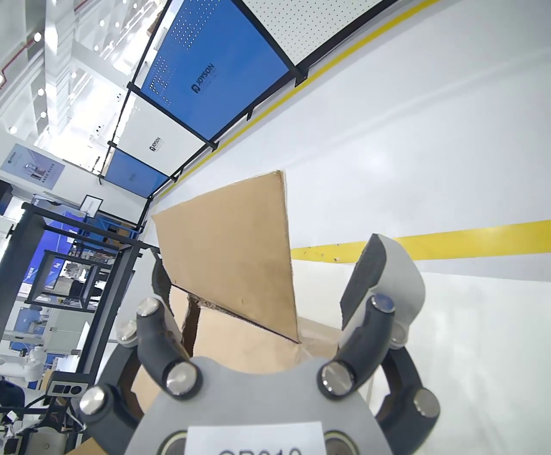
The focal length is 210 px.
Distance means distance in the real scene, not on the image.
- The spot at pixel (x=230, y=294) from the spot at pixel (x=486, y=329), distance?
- The spot at pixel (x=230, y=294) and the spot at pixel (x=486, y=329) sit about 24.0 cm from each other.
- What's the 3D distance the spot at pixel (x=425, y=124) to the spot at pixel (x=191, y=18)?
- In the real scene, the spot at pixel (x=425, y=124) and the spot at pixel (x=191, y=18) are separated by 195.3 cm, point to point.
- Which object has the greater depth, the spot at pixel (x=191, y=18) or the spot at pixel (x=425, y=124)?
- In this photo, of the spot at pixel (x=191, y=18) and the spot at pixel (x=425, y=124), the more distant one is the spot at pixel (x=191, y=18).
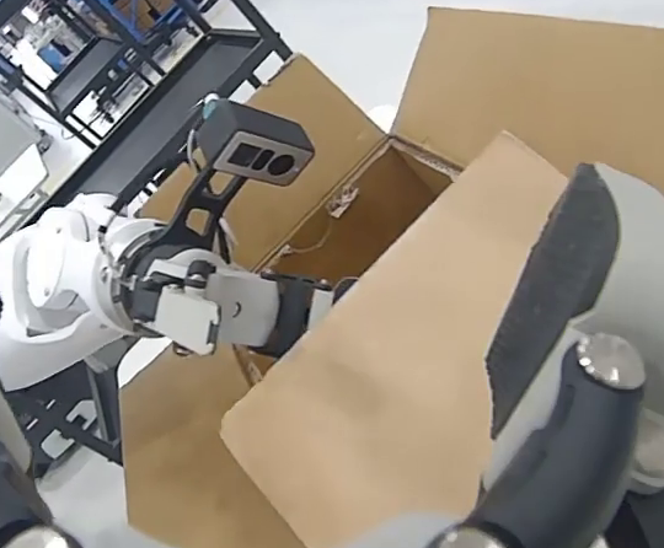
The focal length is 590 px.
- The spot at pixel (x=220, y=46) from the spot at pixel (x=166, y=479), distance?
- The spot at pixel (x=220, y=46) and the spot at pixel (x=166, y=479) sit about 85.1 cm from each other.
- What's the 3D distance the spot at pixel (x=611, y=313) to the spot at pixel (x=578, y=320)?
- In the real scene, the spot at pixel (x=611, y=313) and the spot at pixel (x=578, y=320) are separated by 0.4 cm, point to point.
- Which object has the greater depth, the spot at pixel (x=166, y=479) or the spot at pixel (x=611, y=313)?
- In this photo, of the spot at pixel (x=166, y=479) and the spot at pixel (x=611, y=313), the more distant one is the spot at pixel (x=166, y=479).
